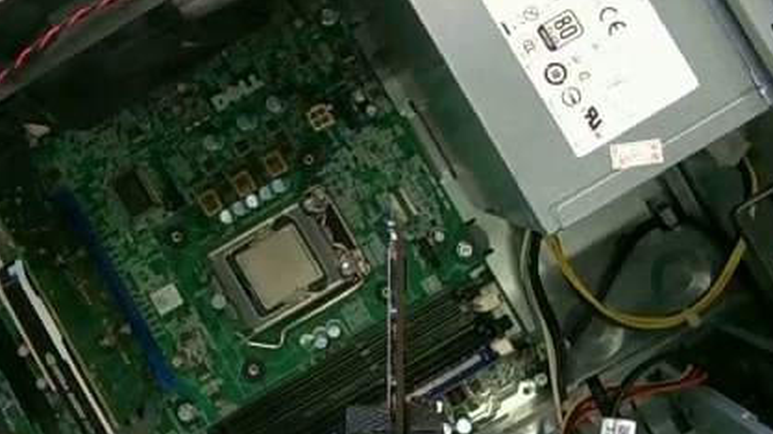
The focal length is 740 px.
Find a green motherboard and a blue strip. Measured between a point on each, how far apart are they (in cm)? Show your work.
Green motherboard: at (196, 235), depth ≈ 35.7 cm
Blue strip: at (65, 198), depth ≈ 35.3 cm
Offset across the image ≈ 6.5 cm
Depth offset = 35.7 − 35.3 = 0.4 cm
Straight-line distance = √(offset across the image² + depth offset²) = √(6.5² + 0.4²) = 6.5 cm
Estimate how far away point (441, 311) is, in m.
0.35
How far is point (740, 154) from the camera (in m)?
0.28
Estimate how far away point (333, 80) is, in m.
0.36
